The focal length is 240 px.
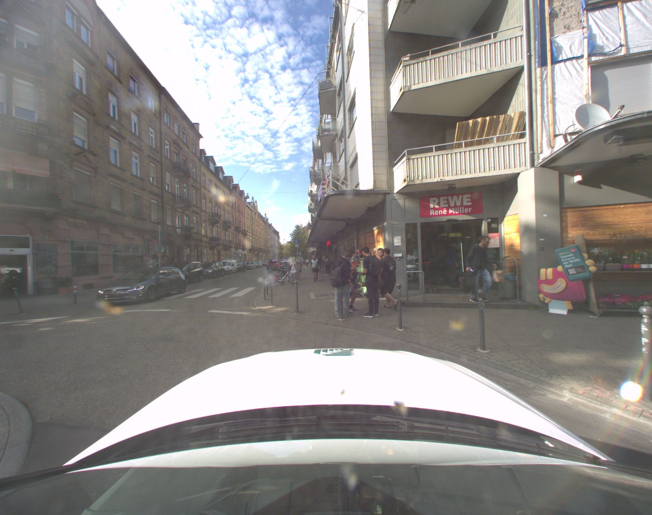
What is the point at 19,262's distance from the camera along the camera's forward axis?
52.5 ft

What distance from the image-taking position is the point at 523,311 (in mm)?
5812

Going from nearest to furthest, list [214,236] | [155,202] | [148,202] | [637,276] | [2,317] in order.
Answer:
[637,276]
[2,317]
[148,202]
[155,202]
[214,236]

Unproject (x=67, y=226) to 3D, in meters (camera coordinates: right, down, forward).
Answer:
(-15.17, -1.69, 14.09)

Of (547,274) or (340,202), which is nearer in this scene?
(547,274)

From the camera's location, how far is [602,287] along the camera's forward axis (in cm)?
569

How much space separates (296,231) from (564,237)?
75326 mm

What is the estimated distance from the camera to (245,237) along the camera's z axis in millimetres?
60135

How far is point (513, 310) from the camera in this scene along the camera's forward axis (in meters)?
5.95

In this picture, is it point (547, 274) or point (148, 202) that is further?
point (148, 202)

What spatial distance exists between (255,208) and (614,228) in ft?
247

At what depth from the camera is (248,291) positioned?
1314cm

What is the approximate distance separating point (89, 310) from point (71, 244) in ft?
29.2

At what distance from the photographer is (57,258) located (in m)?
13.5

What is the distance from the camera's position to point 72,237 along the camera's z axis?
1439 centimetres

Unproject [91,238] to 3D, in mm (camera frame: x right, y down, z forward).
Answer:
(-15432, -1105, 15766)

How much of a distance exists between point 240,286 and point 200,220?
2229 cm

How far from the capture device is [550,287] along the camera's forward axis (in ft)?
19.1

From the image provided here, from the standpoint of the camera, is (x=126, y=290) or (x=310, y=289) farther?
(x=310, y=289)

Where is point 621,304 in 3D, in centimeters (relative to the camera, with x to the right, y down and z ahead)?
(620, 103, 520)

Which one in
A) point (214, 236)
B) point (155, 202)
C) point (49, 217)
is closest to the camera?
point (49, 217)

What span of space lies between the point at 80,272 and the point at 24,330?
544 inches

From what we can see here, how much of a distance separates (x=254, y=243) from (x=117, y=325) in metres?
67.3
